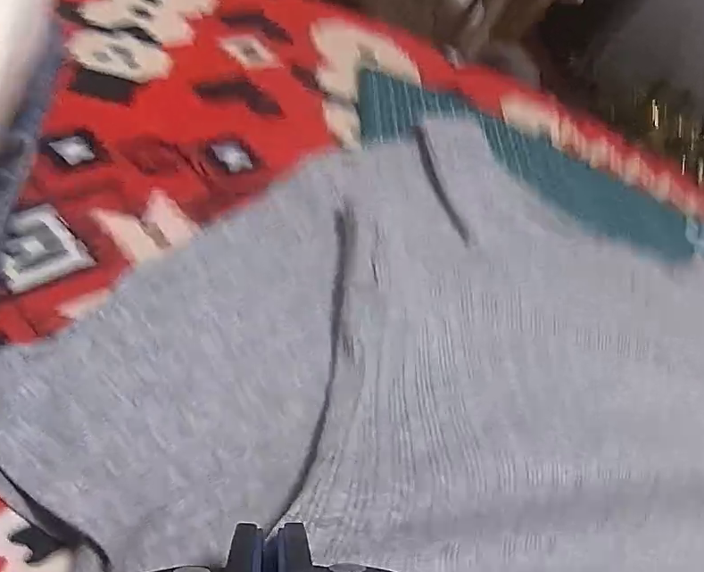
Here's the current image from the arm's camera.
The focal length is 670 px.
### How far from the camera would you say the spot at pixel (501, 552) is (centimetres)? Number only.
21.3

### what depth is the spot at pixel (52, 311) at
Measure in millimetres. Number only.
204

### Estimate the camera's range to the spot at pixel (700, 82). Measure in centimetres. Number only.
170.1

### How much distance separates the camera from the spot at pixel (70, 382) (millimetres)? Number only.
182

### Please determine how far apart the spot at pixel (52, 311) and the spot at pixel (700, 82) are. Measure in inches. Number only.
77.9

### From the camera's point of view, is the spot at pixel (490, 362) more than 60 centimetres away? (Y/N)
N.

